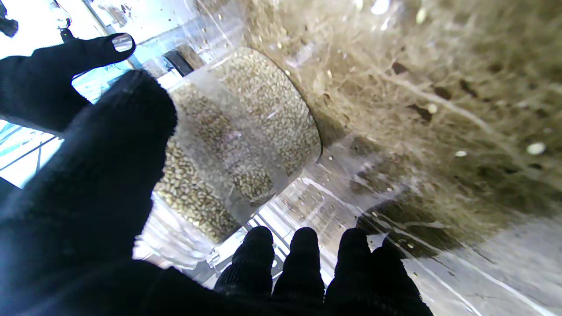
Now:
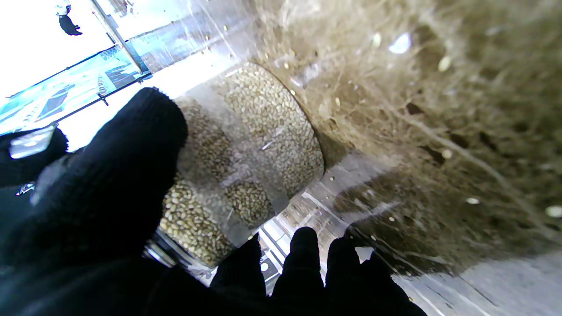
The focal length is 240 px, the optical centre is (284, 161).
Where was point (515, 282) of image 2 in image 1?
[509, 234]
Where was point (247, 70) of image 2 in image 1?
[242, 53]
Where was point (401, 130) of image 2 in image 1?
[389, 92]
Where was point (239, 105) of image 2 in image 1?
[235, 86]
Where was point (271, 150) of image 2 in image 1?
[269, 128]
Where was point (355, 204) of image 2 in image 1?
[355, 181]
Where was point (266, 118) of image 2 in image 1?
[262, 97]
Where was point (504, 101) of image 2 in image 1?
[477, 44]
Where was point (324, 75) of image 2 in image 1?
[315, 49]
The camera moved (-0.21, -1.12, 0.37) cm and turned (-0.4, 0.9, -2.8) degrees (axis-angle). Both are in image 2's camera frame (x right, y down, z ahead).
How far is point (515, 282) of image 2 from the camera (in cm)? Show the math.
Match in image 1: (509, 234)
Lens distortion: small
Corrected for the turn = (509, 234) rotated by (0.4, -0.9, 2.8) degrees = (498, 242)
Disparity in y = 242 - 282 = -40 px
Pixels from centre = 242 - 161 = 81 px
Depth = (focal length * move down - pixels from centre * move ahead) / disparity = (240 * (-1.12) - 81 * 0.37) / (-40) = (-268.8 - 29.97) / (-40) = -298.77 / (-40) = 7.5 cm
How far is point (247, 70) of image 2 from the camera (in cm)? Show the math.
Match in image 1: (242, 53)
Lens distortion: small
Corrected for the turn = (242, 53) rotated by (0.4, -0.9, 2.8) degrees = (243, 49)
Disparity in y = 49 - 70 = -21 px
Pixels from centre = 49 - 161 = -112 px
Depth = (focal length * move down - pixels from centre * move ahead) / disparity = (240 * (-1.12) - (-112) * 0.37) / (-21) = (-268.8 - (-41.44)) / (-21) = -227.36 / (-21) = 10.8 cm
